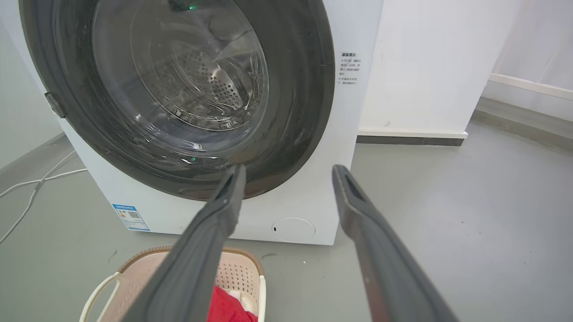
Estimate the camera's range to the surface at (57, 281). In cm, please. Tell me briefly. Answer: It's roughly 58.1 centimeters from the lens.
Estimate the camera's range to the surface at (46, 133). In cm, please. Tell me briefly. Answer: It's roughly 108.6 centimeters from the lens.
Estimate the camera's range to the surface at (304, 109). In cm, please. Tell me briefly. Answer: It's roughly 34.9 centimeters from the lens.
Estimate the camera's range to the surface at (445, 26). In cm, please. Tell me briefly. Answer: It's roughly 78.4 centimeters from the lens.
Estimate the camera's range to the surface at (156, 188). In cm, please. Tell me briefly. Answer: It's roughly 49.1 centimeters from the lens.
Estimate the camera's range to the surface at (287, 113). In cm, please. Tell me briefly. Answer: It's roughly 36.5 centimeters from the lens.
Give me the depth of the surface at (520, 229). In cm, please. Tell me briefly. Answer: 68.4 centimeters, roughly.
